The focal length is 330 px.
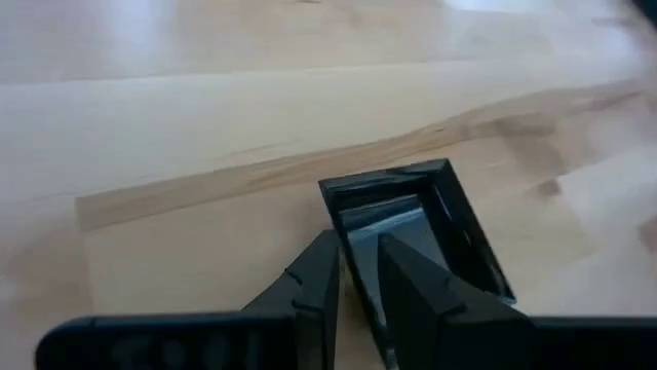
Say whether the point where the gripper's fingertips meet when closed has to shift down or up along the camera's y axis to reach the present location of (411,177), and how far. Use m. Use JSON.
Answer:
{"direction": "up", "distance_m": 0.023}

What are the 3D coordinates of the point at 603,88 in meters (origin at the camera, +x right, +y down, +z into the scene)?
(0.217, -0.079, 0.262)

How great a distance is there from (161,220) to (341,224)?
0.06 m

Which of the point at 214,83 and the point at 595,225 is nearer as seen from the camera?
the point at 214,83

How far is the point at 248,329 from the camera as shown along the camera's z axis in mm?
36

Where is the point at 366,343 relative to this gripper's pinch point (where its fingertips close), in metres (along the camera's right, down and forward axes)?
(0.002, 0.034, 0.003)

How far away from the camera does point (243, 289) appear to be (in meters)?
0.11

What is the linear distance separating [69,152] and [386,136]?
0.399 ft

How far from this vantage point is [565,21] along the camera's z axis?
0.955 ft

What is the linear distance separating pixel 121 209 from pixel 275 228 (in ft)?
0.16

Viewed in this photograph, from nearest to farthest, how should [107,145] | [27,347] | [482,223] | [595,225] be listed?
[27,347] < [107,145] < [482,223] < [595,225]

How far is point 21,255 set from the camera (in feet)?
0.29

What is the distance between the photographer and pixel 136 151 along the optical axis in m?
0.11

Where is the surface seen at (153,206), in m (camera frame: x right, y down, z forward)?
(-0.057, 0.006, 0.107)

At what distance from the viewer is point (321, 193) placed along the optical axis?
0.430ft

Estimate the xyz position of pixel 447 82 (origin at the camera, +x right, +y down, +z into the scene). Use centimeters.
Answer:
(6.7, -6.1, 19.1)

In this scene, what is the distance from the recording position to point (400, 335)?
0.268 feet

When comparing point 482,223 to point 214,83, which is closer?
point 214,83

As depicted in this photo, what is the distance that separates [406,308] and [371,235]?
0.05 metres

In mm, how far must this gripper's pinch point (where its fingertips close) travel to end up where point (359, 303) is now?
23

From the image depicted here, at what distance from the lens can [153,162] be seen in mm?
112

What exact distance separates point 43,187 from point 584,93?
32.2 cm

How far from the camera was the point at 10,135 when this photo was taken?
0.328ft

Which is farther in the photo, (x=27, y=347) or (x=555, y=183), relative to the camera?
(x=555, y=183)

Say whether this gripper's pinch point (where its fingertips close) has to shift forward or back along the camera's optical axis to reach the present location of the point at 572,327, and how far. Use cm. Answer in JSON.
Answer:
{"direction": "back", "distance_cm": 7.4}

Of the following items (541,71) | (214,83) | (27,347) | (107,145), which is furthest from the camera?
(541,71)

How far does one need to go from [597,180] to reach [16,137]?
28.3 cm
